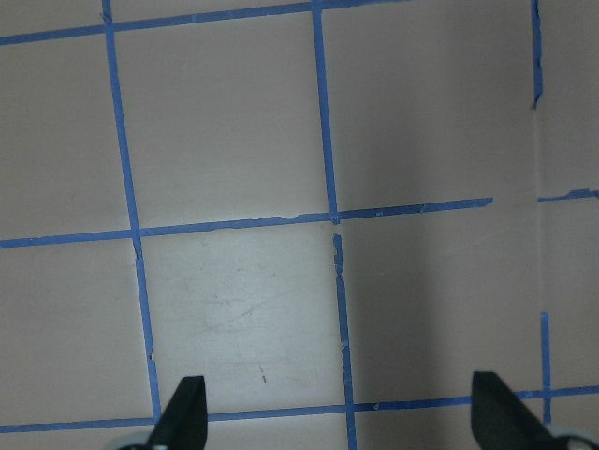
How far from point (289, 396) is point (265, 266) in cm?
16.5

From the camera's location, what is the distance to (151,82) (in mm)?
504

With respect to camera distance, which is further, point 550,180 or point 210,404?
point 210,404

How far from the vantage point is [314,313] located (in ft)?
1.733

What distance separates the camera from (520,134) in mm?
500

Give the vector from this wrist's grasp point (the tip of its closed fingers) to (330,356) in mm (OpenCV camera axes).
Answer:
(23, 102, 373)

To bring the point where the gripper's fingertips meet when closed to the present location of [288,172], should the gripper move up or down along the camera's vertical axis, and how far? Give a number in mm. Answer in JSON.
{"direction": "up", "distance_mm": 122}

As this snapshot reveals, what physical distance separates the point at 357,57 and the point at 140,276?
14.34 inches

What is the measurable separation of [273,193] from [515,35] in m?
0.327

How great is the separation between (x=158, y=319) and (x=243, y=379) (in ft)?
0.422

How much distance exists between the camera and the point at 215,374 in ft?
1.769

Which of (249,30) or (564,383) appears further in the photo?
(564,383)

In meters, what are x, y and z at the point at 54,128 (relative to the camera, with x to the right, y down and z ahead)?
(-0.293, -0.116, 0.513)

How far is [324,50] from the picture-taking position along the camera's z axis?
496mm

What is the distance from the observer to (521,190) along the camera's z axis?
0.507 m

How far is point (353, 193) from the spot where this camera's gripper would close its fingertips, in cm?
36.8

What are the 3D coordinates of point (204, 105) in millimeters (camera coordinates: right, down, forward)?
(-114, -141, 506)

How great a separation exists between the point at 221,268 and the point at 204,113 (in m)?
0.184

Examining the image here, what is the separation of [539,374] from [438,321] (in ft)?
0.465

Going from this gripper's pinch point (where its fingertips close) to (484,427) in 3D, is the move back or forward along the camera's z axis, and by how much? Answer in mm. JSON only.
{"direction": "back", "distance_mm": 25}

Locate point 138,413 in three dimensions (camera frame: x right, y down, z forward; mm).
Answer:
(-206, 236, 547)

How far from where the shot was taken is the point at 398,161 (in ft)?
1.663

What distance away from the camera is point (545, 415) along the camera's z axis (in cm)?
53.4

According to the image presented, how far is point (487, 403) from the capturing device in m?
0.133
